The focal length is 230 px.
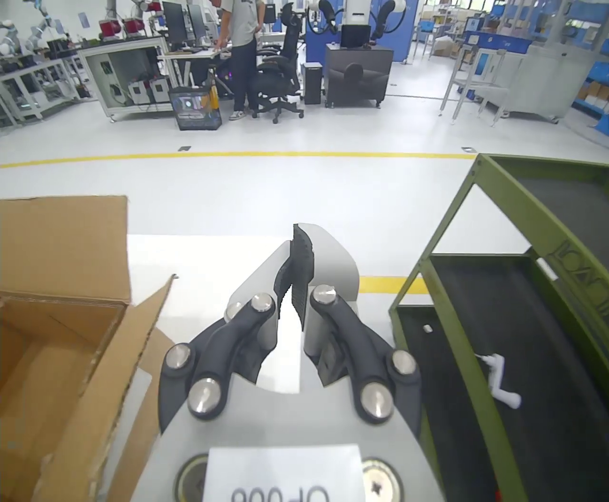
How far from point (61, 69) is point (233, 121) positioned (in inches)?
127.93

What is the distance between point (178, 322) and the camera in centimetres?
40.2

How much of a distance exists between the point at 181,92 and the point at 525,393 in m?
3.19

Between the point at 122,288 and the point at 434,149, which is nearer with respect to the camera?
the point at 122,288

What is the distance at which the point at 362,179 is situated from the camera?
1792 millimetres

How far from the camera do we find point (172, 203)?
1622 millimetres

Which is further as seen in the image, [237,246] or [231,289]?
[237,246]

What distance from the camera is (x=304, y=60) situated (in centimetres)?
323.3

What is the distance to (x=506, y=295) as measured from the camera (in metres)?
0.61

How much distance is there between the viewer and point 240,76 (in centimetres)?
243.0

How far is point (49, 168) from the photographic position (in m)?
2.06

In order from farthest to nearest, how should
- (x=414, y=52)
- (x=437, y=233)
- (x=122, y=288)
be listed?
1. (x=414, y=52)
2. (x=437, y=233)
3. (x=122, y=288)

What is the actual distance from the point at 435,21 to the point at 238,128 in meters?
5.31

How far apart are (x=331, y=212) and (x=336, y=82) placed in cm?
220.2

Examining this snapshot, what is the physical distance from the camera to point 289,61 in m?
2.42

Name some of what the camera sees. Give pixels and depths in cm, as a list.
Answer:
- green cart (446,224): 56.9 cm

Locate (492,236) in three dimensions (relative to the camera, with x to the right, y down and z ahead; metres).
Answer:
(1.226, -0.042, 1.354)

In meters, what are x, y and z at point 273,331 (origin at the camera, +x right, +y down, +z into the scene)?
(-0.009, 0.034, 0.089)
